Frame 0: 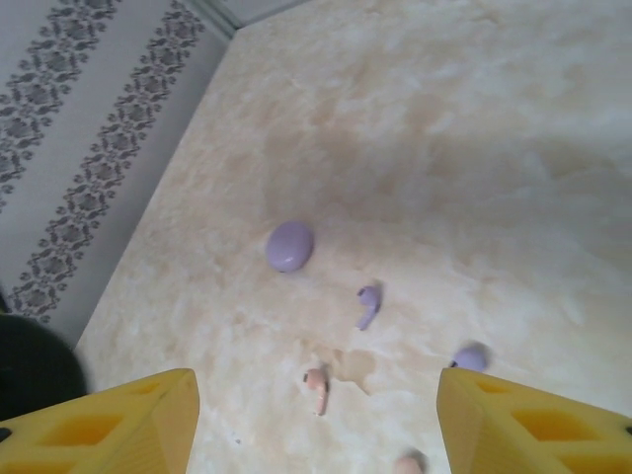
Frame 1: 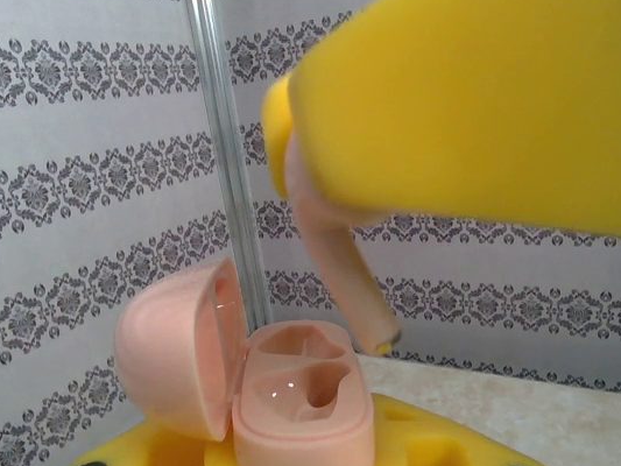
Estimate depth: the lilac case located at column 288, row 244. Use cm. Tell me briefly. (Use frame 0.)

Depth: 35.2 cm.

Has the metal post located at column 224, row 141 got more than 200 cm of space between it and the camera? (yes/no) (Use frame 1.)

no

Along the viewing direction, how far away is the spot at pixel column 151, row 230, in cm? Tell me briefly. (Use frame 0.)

61.1 cm or so.

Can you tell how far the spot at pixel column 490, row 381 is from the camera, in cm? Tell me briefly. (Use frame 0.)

Roughly 8.1 cm.

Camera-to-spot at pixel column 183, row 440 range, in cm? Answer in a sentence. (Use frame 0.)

The camera is 8.5 cm from the spot at pixel column 183, row 440.

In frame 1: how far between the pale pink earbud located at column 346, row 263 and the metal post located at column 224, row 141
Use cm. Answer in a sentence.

It comes to 76.2 cm.

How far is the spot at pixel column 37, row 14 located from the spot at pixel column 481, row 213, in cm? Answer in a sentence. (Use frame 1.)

It comes to 63.7 cm.

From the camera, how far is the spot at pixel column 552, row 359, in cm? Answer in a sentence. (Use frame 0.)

I'd estimate 20.5 cm.

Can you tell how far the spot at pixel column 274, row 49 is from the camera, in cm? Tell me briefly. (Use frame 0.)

About 57.8 cm.

